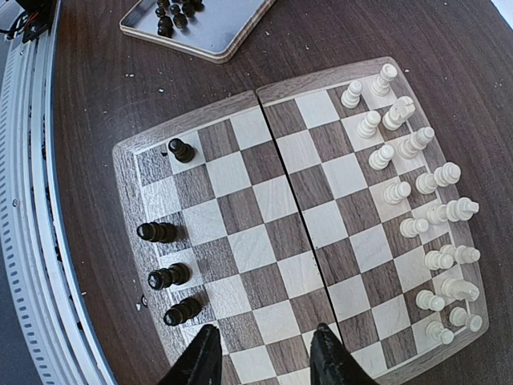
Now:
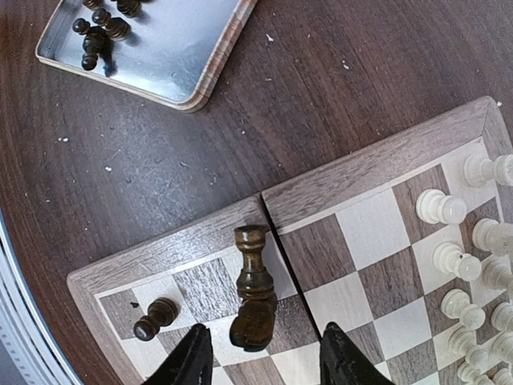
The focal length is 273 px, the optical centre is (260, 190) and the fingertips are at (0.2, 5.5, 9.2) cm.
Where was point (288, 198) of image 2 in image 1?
[269, 90]
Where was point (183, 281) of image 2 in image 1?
[203, 135]
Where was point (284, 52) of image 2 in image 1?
[274, 40]
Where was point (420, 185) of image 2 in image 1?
[342, 90]
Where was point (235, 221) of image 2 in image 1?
[240, 100]
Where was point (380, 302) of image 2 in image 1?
[324, 150]
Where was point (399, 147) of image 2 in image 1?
[330, 73]
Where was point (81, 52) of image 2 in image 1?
[153, 29]
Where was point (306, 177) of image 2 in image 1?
[279, 82]
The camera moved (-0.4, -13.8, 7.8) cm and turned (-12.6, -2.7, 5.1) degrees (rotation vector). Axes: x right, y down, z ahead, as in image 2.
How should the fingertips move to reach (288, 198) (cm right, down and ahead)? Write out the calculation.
In image 1: (269, 90)
Lens distortion: small
Corrected for the turn = (269, 90) rotated by (12.6, 2.7, -5.1) degrees = (271, 13)
Parallax in y = 13 − 198 = -185 px
Pixels from centre = 13 − 190 = -177 px
Depth = (focal length × move down − pixels from centre × move ahead) / parallax = (273 × (-13.8) − (-177) × 7.8) / (-185) = (-3767.4 − (-1380.6)) / (-185) = -2386.8 / (-185) = 12.9 cm
Right of the camera = (x − centre x) × depth / focal length = (288 − 260) × 12.9 / 273 = 1.3 cm
Down from the camera = (y − centre y) × depth / focal length = (198 − 190) × 12.9 / 273 = 0.4 cm
From the fingertips = (right, down, depth) − fingertips = (1.3, 0.4, 12.9) − (0.2, 5.5, 9.2) = (1.1, -5.1, 3.7) cm
Between the fingers? no
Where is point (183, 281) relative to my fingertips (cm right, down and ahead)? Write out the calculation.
In image 1: (203, 135)
Lens distortion: small
Corrected for the turn = (203, 135) rotated by (12.6, 2.7, -5.1) degrees = (205, 75)
Parallax in y = 75 − 281 = -206 px
Pixels from centre = 75 − 190 = -115 px
Depth = (focal length × move down − pixels from centre × move ahead) / parallax = (273 × (-13.8) − (-115) × 7.8) / (-206) = (-3767.4 − (-897)) / (-206) = -2870.4 / (-206) = 13.9 cm
Right of the camera ≈ -4.2 cm
Down from the camera ≈ 5.0 cm
From the fingertips = (right, down, depth) − fingertips = (-4.2, 5.0, 13.9) − (0.2, 5.5, 9.2) = (-4.4, -0.5, 4.7) cm
Between the fingers? no
